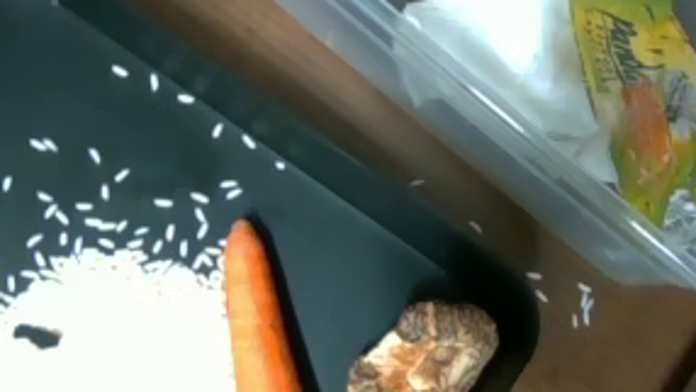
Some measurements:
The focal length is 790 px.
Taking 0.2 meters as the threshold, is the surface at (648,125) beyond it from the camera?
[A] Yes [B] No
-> [A] Yes
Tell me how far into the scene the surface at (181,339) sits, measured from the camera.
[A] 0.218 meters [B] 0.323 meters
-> [B] 0.323 meters
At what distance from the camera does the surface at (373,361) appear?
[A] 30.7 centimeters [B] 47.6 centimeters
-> [A] 30.7 centimeters
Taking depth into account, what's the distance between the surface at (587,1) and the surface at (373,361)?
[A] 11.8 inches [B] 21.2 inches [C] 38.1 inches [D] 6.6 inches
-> [D] 6.6 inches
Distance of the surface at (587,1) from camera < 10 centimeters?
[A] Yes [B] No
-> [B] No
